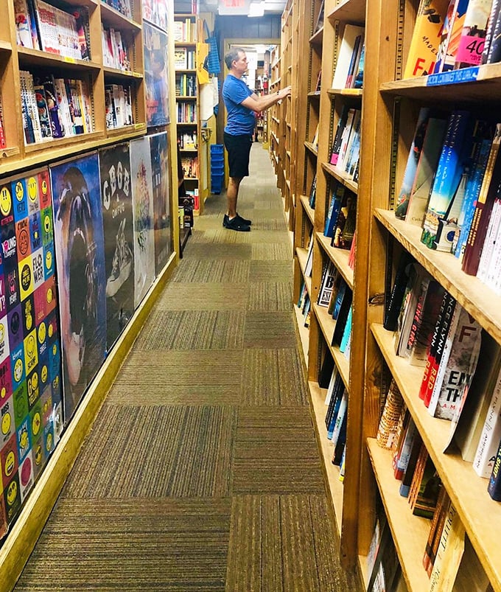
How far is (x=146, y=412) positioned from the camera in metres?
2.56

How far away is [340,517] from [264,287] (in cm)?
261

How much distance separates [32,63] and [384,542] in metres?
1.91

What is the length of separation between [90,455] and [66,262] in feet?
2.39

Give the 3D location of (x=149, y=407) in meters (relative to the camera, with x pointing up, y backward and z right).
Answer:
(-0.48, -2.60, -0.44)

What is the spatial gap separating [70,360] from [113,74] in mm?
1454

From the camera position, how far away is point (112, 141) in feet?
8.80

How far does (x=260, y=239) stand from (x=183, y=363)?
289 centimetres

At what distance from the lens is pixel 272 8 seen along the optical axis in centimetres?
988

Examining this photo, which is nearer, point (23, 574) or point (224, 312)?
point (23, 574)

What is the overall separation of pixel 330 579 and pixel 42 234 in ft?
4.34

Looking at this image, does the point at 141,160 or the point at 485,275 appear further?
the point at 141,160

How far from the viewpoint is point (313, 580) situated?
1.66 meters

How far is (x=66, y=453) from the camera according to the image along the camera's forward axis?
2107mm

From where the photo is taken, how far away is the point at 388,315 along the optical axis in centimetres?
147

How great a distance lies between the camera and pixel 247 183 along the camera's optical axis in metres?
9.69

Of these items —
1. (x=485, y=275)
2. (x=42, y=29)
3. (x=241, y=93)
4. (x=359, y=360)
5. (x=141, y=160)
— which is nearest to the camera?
(x=485, y=275)

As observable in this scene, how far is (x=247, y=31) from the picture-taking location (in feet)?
35.0

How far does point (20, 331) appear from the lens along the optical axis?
1.71 meters

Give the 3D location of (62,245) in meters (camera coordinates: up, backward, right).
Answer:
(0.18, -2.07, -0.65)

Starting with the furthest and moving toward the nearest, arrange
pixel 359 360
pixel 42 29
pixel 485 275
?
1. pixel 42 29
2. pixel 359 360
3. pixel 485 275

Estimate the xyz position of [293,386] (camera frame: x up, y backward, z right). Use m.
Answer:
(-0.42, -2.81, 0.20)

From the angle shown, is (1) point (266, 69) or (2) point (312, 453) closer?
(2) point (312, 453)
